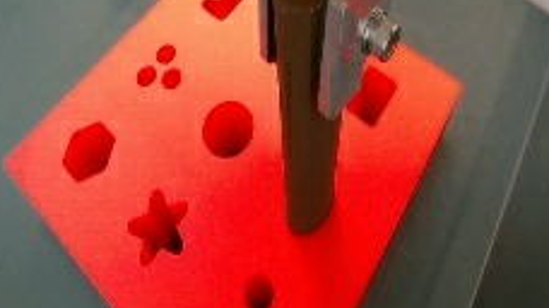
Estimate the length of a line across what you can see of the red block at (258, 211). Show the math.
True span ≈ 23.1 cm
Opposite edges: (68, 93), (369, 280)
Span in the image = √((369 - 68)² + (280 - 93)²) = 354 px
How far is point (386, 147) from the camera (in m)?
0.246
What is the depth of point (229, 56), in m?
0.284
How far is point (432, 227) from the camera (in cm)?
27.4
